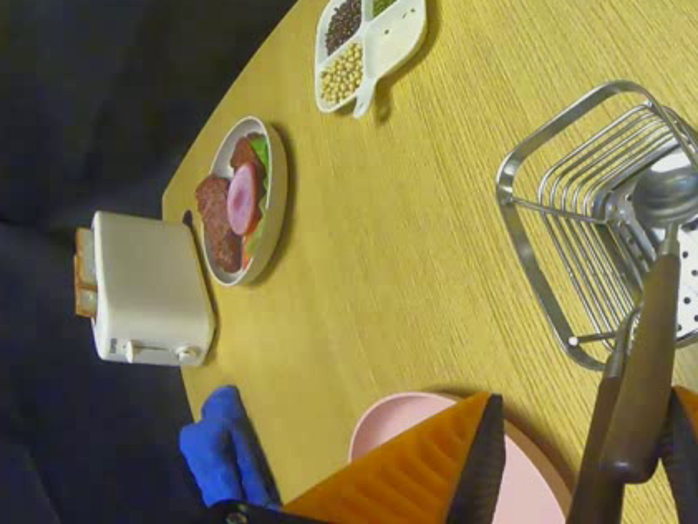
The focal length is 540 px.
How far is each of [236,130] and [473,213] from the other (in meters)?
0.414

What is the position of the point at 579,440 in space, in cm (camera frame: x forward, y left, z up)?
(27.4, -11.8, -11.9)

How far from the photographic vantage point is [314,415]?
501mm

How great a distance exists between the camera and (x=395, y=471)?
0.112m

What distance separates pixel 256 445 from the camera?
0.594m

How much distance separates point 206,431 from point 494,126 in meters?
0.497

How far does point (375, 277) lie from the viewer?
435 mm

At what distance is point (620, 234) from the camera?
25.0cm

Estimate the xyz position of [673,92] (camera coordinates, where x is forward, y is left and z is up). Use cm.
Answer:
(24.2, -17.2, 10.6)

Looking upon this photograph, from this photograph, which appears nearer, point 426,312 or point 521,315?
point 521,315

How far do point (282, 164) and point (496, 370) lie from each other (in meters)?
0.343

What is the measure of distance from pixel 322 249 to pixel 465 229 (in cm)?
17.9

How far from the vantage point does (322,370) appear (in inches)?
19.32

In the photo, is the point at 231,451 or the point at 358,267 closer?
the point at 358,267

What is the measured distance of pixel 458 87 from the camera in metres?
0.384

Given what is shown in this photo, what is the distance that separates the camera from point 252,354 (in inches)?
24.00

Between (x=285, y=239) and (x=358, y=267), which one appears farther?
(x=285, y=239)

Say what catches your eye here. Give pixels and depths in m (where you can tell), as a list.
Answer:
- blue cloth [221, 446]: 0.578 m
- wire cutlery holder [630, 231]
- cream-coloured toaster [148, 287]: 0.670 m
- pink plate [523, 523]: 0.298 m
